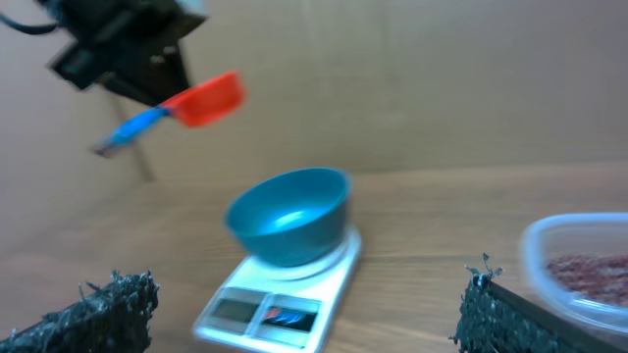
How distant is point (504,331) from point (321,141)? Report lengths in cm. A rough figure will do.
63 centimeters
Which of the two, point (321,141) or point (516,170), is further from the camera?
point (321,141)
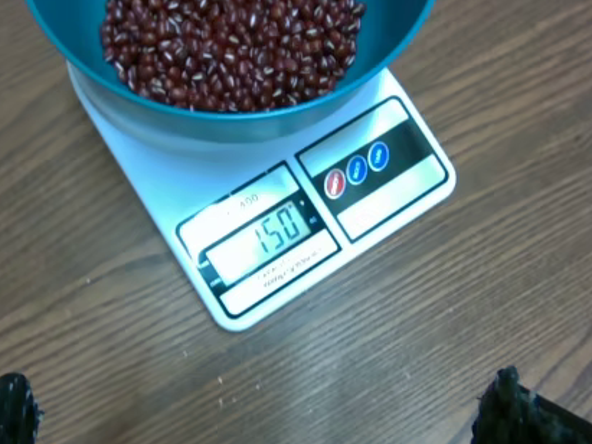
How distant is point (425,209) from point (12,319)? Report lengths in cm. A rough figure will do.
23 centimeters
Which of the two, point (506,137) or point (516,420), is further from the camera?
point (506,137)
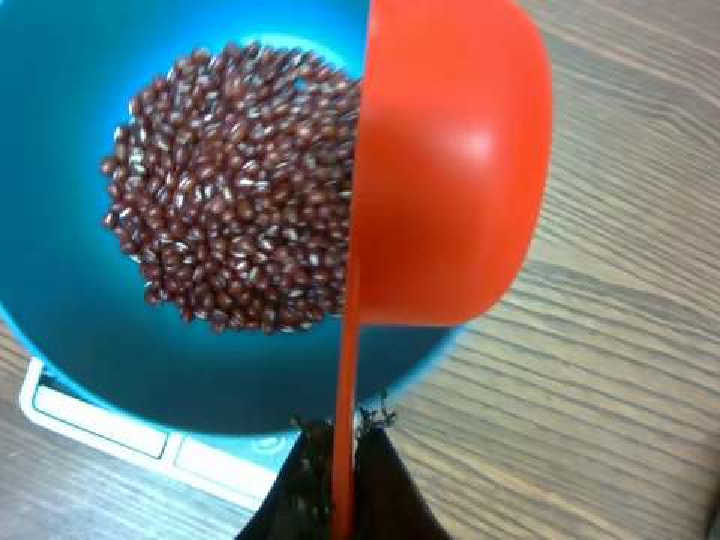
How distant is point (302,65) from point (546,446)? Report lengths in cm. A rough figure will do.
22 centimeters
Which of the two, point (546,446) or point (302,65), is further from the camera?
point (546,446)
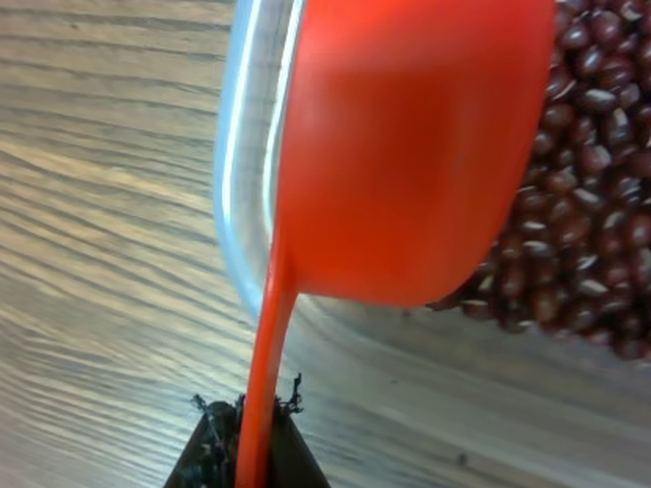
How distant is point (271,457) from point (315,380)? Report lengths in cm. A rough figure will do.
10 centimeters
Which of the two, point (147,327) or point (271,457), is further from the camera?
point (147,327)
